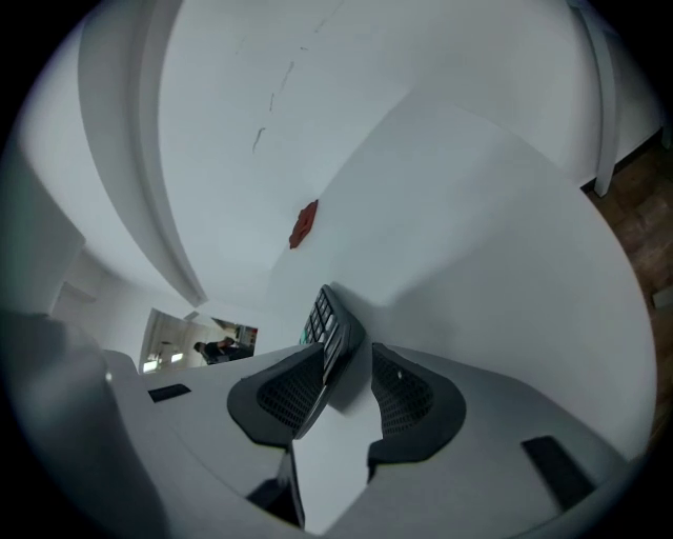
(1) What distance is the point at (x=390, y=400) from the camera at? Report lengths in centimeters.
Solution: 7.8 centimeters
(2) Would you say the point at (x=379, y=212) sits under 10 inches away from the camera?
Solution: Yes
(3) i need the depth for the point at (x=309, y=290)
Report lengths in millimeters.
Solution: 295 millimeters
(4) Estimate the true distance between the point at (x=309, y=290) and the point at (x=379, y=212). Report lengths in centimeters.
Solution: 18.9 centimeters
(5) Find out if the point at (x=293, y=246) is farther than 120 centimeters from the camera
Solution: No
